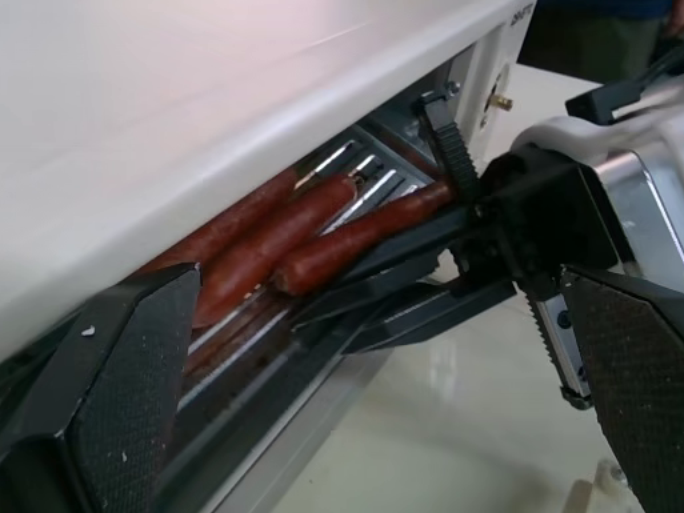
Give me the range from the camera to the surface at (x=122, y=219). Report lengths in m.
Approximately 0.093 m.
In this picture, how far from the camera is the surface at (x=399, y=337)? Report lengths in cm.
Approximately 17.5 cm.
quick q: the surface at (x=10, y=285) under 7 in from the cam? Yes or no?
Yes.
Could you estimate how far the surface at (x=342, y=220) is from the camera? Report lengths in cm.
Approximately 20.0 cm.
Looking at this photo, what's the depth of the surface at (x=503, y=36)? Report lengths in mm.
Approximately 226 mm.
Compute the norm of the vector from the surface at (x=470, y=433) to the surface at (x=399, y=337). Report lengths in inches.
Approximately 4.8 in.
